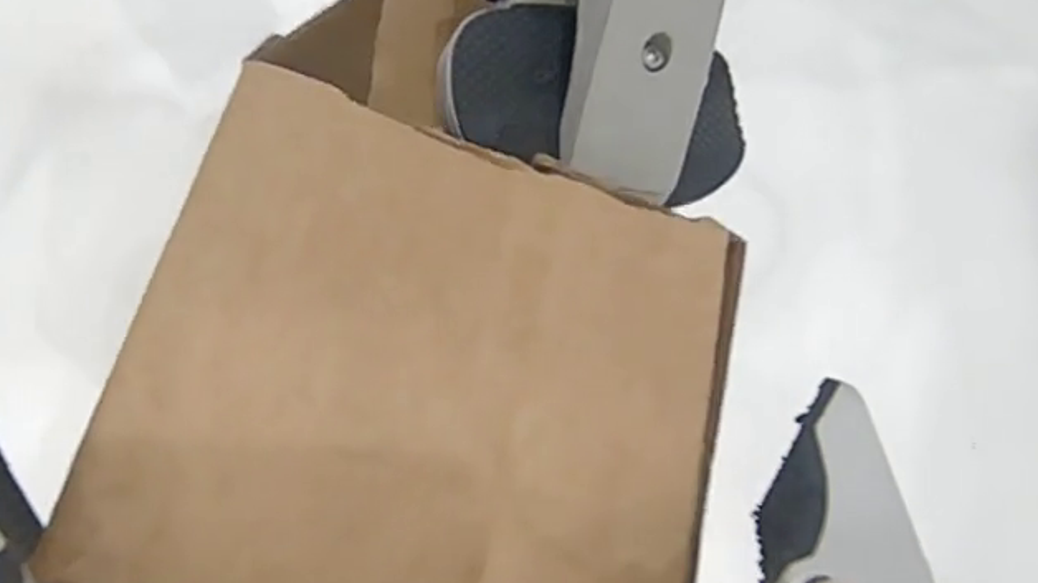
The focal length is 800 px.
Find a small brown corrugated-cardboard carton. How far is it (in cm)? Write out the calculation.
Pixel: (404, 425)
Edges: (160, 263), (714, 416)
Apparent size = √((714 - 160)² + (416 - 263)²) = 575 px
Real size ≈ 8.3 cm
Distance = focal length × real size / apparent size = 800 × 8.3 / 575 = 11.5 cm
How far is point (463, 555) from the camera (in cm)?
10.1
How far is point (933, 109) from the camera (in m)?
0.265
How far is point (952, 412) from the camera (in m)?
0.221
